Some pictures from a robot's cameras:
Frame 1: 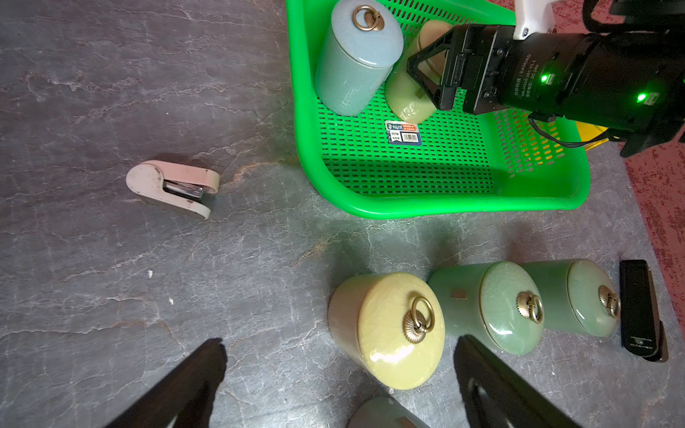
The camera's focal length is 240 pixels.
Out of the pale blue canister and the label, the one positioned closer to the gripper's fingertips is the pale blue canister.
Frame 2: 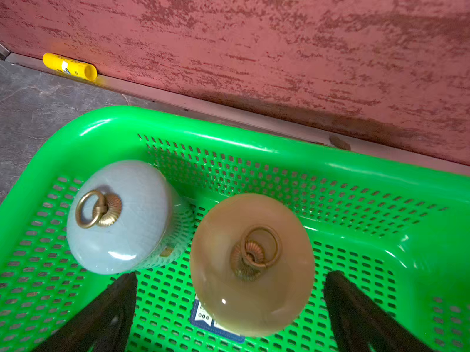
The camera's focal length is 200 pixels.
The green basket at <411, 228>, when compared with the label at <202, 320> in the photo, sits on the right.
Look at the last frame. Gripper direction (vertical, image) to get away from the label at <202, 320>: up.
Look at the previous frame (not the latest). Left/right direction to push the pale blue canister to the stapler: left.
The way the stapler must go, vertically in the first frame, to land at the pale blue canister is up.
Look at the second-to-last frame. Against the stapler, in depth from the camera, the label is farther.
